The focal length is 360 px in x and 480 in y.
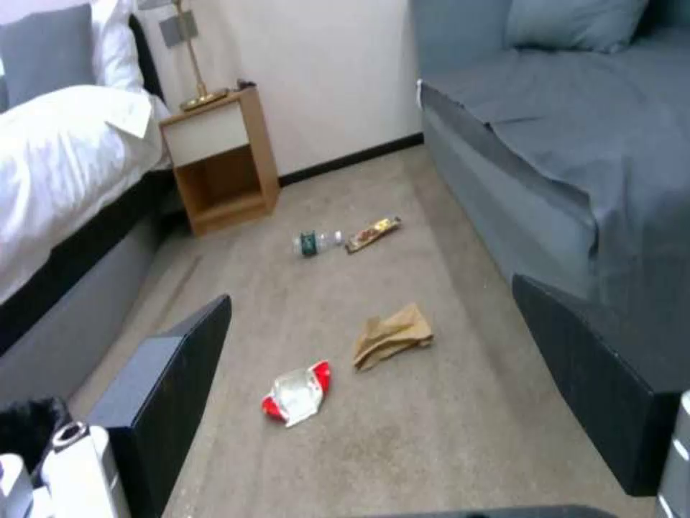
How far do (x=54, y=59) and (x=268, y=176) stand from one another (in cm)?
93.1

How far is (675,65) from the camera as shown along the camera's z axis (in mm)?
756

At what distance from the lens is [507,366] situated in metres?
0.71

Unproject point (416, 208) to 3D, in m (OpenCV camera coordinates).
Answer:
(0.278, -0.134, 1.366)

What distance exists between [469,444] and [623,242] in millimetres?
337

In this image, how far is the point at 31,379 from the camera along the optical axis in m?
0.90

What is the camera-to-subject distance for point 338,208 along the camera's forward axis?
1574mm

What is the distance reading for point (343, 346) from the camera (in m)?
0.89

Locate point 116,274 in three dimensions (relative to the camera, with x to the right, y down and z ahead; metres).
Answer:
(-0.835, 0.052, 1.290)

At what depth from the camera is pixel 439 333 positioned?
828 millimetres

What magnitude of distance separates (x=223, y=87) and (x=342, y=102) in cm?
62.4

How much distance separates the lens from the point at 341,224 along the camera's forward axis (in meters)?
1.43

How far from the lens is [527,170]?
626 millimetres

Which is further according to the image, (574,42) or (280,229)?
(280,229)

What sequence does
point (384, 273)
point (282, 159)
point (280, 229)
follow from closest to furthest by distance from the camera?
point (384, 273) → point (280, 229) → point (282, 159)

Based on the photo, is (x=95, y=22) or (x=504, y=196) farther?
(x=95, y=22)

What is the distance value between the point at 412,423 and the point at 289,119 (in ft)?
5.02

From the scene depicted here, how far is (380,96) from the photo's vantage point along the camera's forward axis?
73.76 inches

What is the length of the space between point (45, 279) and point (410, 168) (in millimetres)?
1416

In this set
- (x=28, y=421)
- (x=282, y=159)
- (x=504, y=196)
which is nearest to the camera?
(x=28, y=421)

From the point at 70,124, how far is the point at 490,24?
1.68 metres

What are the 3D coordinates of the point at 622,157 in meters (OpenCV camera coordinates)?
(0.379, -0.100, 0.477)

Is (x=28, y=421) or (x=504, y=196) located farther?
(x=504, y=196)
